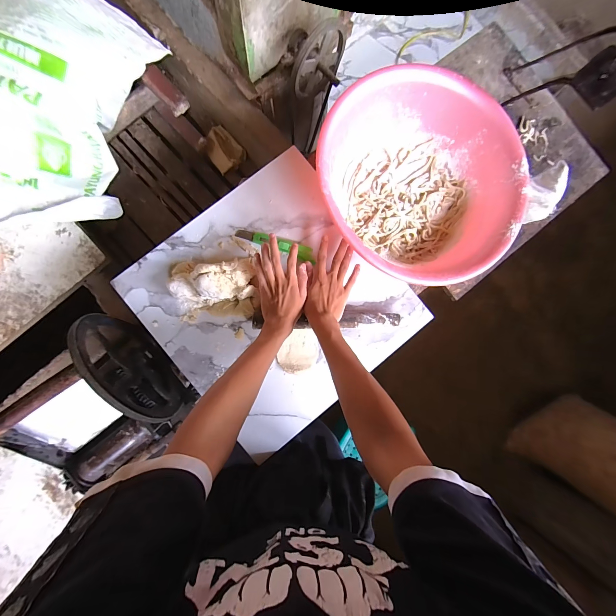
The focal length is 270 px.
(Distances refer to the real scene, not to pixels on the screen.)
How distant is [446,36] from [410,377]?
1962mm

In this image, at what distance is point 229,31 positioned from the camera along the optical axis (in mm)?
693

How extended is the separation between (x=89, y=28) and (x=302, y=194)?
660 mm

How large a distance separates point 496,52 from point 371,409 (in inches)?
35.46

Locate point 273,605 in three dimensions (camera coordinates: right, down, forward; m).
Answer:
(-0.024, 0.207, 0.191)

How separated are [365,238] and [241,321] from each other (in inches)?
12.50

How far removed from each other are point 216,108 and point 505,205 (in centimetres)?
86.9

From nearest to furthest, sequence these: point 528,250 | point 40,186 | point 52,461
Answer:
point 52,461, point 40,186, point 528,250

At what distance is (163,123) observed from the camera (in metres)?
0.95

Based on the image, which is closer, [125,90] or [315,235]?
[315,235]

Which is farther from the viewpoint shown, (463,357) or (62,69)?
(463,357)

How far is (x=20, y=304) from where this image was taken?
0.73 meters

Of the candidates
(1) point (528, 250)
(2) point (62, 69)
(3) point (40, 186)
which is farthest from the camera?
(1) point (528, 250)

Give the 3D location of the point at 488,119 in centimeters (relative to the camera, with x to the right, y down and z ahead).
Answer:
(36.2, -37.8, 54.7)

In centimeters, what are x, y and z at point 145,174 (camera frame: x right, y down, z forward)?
(-56.4, -46.1, 94.6)

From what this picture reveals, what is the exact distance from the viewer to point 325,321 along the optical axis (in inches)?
19.61

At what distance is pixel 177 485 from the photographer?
246mm

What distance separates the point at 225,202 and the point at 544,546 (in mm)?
1860

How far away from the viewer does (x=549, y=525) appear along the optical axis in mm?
1179

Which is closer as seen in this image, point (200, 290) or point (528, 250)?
point (200, 290)

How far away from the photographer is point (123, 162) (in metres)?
0.95

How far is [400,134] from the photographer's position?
0.61m

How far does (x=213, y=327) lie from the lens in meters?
0.57
